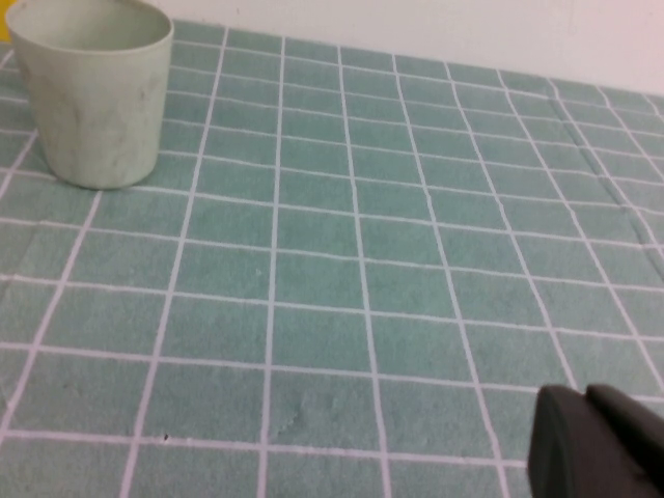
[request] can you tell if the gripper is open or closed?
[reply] not really, only a dark blurry part of it shows in the bottom right corner.
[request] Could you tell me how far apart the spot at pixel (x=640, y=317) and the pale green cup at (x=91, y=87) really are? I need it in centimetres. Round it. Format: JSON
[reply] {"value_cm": 32}
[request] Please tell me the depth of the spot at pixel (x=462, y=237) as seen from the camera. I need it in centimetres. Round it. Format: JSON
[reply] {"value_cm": 39}
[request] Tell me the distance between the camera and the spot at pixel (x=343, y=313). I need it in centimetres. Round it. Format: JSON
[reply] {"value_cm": 32}
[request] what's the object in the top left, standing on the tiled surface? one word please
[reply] cup
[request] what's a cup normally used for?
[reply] it's normally used for holding drinks.
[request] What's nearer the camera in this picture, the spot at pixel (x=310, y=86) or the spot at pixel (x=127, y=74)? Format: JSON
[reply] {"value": "spot at pixel (x=127, y=74)"}
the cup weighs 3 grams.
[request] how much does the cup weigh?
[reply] it weighs 3 grams.
